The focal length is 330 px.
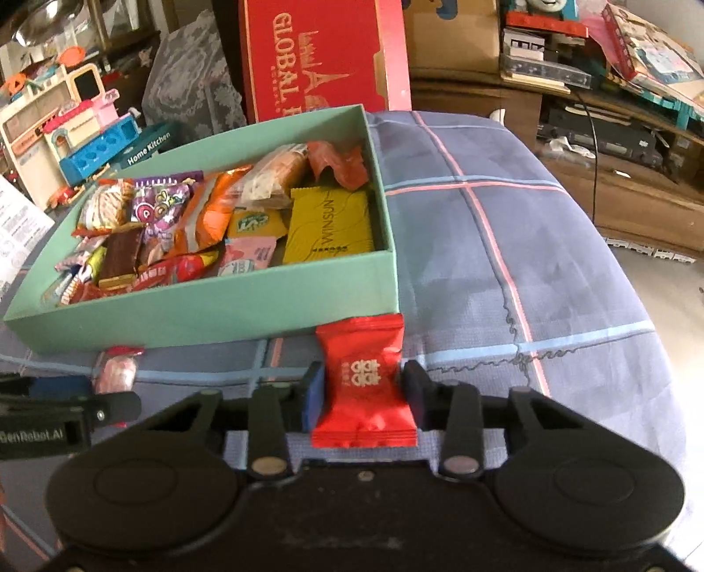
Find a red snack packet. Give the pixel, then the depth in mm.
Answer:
(363, 379), 139 mm

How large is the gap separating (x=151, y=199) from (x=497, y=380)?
350 mm

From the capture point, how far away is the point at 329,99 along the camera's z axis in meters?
0.554

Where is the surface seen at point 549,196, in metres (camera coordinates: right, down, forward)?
(0.177, -0.090, 0.268)

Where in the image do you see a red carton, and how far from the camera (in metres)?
[317,57], 0.510 metres

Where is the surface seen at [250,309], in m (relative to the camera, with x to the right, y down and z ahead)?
(-0.063, 0.010, 0.173)

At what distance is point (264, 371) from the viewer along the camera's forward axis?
0.596 feet

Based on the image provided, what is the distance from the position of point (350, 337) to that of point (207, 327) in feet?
0.304

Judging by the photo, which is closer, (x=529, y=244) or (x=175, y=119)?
(x=529, y=244)

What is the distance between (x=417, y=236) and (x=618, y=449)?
204 mm

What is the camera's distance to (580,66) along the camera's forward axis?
511 mm

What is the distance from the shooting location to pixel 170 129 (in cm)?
85.7

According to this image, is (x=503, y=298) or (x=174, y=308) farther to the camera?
(x=503, y=298)

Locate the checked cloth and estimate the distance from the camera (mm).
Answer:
(506, 247), 224 mm

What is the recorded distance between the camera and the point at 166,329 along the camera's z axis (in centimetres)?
18.3

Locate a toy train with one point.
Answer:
(546, 23)

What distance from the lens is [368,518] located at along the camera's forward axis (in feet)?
0.142

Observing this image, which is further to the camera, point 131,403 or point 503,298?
point 503,298

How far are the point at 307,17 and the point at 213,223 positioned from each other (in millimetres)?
526

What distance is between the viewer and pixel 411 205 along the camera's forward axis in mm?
264

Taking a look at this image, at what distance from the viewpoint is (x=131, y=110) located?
783 mm
